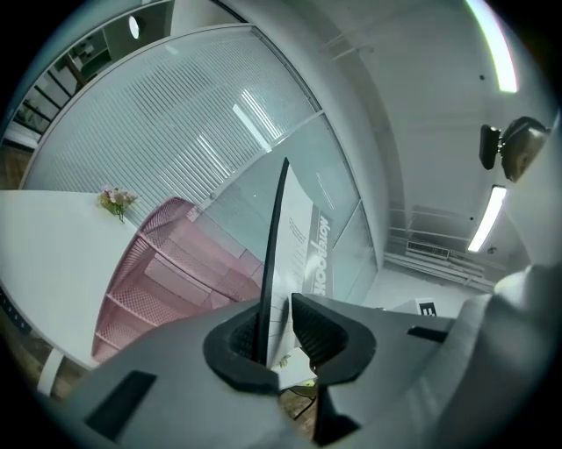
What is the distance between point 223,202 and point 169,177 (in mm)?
293

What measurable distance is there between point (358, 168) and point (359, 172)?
43mm

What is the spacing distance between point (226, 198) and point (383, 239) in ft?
9.235

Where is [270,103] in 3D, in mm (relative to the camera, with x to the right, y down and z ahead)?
(-81, -808, 695)

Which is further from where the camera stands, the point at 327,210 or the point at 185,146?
the point at 327,210

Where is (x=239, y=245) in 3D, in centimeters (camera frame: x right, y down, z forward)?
(-14.8, 7.2, 44.2)

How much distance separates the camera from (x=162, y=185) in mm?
480

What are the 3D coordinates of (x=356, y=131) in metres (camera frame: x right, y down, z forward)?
(0.876, -1.100, 1.245)

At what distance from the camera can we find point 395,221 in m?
2.319

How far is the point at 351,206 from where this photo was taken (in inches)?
54.29

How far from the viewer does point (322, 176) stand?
1.046 m

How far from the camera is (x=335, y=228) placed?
125.8 centimetres

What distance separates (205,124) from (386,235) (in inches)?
128.33

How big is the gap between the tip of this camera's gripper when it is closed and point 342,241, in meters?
1.409

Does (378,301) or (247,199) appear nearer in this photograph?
(247,199)

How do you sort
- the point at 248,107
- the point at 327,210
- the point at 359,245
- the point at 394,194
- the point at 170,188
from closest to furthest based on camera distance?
the point at 170,188, the point at 248,107, the point at 327,210, the point at 359,245, the point at 394,194

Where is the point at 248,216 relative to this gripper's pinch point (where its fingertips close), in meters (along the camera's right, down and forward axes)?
(-0.206, -0.107, 0.644)

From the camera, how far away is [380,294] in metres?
2.249

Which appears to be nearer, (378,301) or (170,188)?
(170,188)

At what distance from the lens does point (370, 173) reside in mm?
1514

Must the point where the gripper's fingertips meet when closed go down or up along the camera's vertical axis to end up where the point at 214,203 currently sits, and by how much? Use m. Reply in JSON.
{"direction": "up", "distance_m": 0.165}

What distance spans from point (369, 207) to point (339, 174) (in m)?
0.809

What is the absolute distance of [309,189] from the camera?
3.229 feet

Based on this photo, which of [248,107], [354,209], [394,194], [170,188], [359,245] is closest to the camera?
[170,188]

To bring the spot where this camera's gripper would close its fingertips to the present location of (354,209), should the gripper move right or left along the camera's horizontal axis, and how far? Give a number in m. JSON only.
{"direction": "right", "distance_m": 0.828}

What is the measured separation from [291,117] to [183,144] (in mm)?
733

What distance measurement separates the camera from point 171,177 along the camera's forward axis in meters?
0.497
